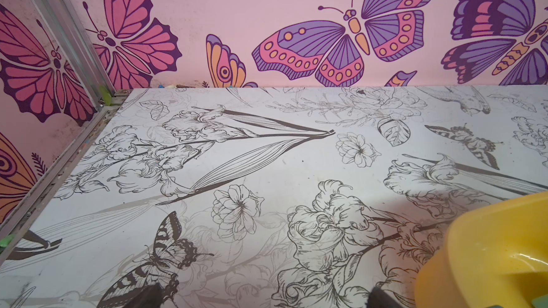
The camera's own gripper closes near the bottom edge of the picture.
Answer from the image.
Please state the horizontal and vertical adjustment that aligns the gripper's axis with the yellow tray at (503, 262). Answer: right: 20.4 cm, down: 5.3 cm
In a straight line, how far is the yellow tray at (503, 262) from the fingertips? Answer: 22.2 cm
